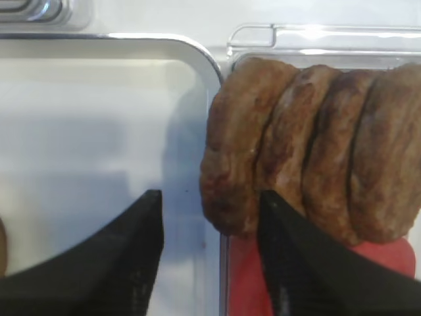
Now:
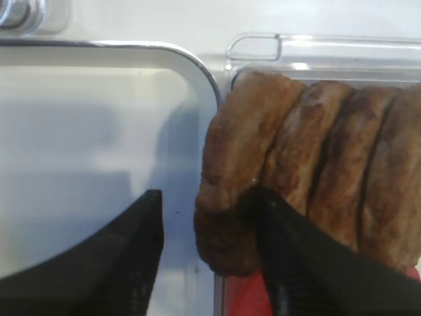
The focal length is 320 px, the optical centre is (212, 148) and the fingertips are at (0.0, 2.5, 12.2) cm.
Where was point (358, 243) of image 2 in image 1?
[348, 208]
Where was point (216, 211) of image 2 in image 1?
[218, 173]
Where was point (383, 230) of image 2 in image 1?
[369, 194]
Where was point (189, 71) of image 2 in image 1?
[196, 61]
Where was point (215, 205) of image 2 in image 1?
[217, 168]
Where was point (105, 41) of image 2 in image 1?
[122, 34]
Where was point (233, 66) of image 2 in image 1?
[234, 53]
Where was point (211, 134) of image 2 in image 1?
[214, 107]
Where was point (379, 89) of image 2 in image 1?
[364, 71]
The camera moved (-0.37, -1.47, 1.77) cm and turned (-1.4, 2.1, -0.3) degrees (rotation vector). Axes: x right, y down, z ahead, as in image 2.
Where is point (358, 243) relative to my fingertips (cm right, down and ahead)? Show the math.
Match in image 1: (348, 208)
Lens distortion: small
Corrected for the turn = (348, 208) rotated by (1.4, -2.1, 0.3) degrees = (334, 200)
Shift in y = 200 - 243 = -43 px
Pixels from centre = 200 - 148 = 52 px
Depth = (focal length * move down - pixels from centre * move ahead) / shift = (320 * (-1.47) - 52 * 1.77) / (-43) = (-470.4 - 92.04) / (-43) = -562.44 / (-43) = 13.1 cm
Right of the camera = (x - centre x) * depth / focal length = (358 - 212) * 13.1 / 320 = 6.0 cm
Down from the camera = (y - centre y) * depth / focal length = (243 - 148) * 13.1 / 320 = 3.9 cm
From the fingertips = (right, down, depth) - fingertips = (6.0, 3.9, 13.1) - (0.0, 2.5, 12.2) = (6.0, 1.4, 0.9) cm
Between the fingers? no
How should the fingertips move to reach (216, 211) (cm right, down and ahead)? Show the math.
Match in image 1: (218, 173)
Lens distortion: small
Corrected for the turn = (218, 173) rotated by (1.4, -2.1, 0.3) degrees = (206, 165)
Shift in y = 165 - 211 = -46 px
Pixels from centre = 165 - 148 = 17 px
Depth = (focal length * move down - pixels from centre * move ahead) / shift = (320 * (-1.47) - 17 * 1.77) / (-46) = (-470.4 - 30.09) / (-46) = -500.49 / (-46) = 10.9 cm
Right of the camera = (x - centre x) * depth / focal length = (216 - 212) * 10.9 / 320 = 0.1 cm
Down from the camera = (y - centre y) * depth / focal length = (211 - 148) * 10.9 / 320 = 2.1 cm
From the fingertips = (right, down, depth) - fingertips = (0.1, 2.1, 10.9) - (0.0, 2.5, 12.2) = (0.1, -0.4, -1.3) cm
Between the fingers? yes
